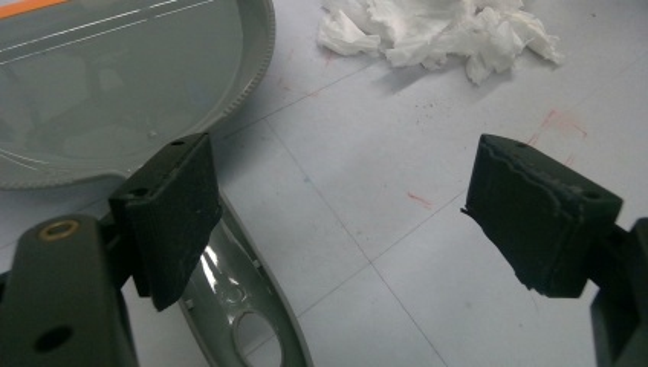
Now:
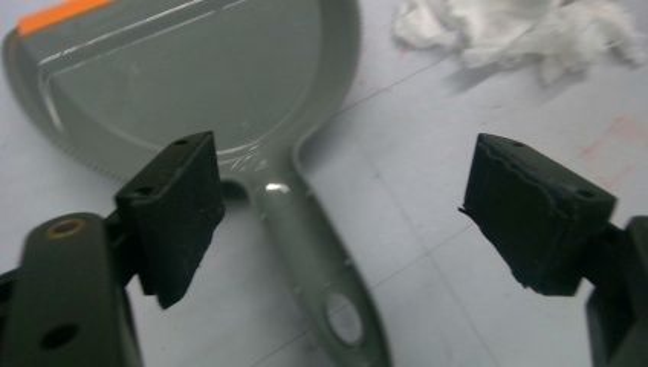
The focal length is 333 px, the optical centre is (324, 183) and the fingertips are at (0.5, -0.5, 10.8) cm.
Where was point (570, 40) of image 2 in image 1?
[489, 37]
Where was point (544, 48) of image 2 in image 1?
[466, 48]
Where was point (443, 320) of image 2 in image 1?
[396, 343]
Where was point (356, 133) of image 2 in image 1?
[282, 137]
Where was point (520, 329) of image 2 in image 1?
[490, 346]
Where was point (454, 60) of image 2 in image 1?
[382, 65]
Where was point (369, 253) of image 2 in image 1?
[300, 267]
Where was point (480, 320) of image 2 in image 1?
[441, 339]
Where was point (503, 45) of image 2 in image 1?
[423, 41]
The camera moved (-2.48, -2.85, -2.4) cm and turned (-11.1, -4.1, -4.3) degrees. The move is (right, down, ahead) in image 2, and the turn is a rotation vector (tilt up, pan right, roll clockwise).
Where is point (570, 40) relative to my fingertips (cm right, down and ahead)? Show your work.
Match in image 1: (489, 37)
Lens distortion: small
Without the rotation = (489, 37) rotated by (11.1, 4.1, 4.3) degrees = (556, -40)
Disparity in y = -40 - 40 = -80 px
Pixels from centre = -40 - 183 = -223 px
Depth = (focal length * move down - pixels from centre * move ahead) / disparity = (333 * (-2.85) - (-223) * (-2.4)) / (-80) = (-949.05 - 535.2) / (-80) = -1484.25 / (-80) = 18.6 cm
Right of the camera ≈ 14.0 cm
Down from the camera ≈ -8.1 cm
From the fingertips = (right, down, depth) - fingertips = (14.0, -8.1, 18.6) - (0.5, -0.5, 10.8) = (13.5, -7.6, 7.8) cm
Between the fingers? no
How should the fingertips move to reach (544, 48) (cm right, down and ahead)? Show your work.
Match in image 1: (466, 48)
Lens distortion: small
Without the rotation = (466, 48) rotated by (11.1, 4.1, 4.3) degrees = (526, -27)
Disparity in y = -27 - 48 = -75 px
Pixels from centre = -27 - 183 = -210 px
Depth = (focal length * move down - pixels from centre * move ahead) / disparity = (333 * (-2.85) - (-210) * (-2.4)) / (-75) = (-949.05 - 504) / (-75) = -1453.05 / (-75) = 19.4 cm
Right of the camera ≈ 13.0 cm
Down from the camera ≈ -8.0 cm
From the fingertips = (right, down, depth) - fingertips = (13.0, -8.0, 19.4) - (0.5, -0.5, 10.8) = (12.5, -7.5, 8.6) cm
Between the fingers? no
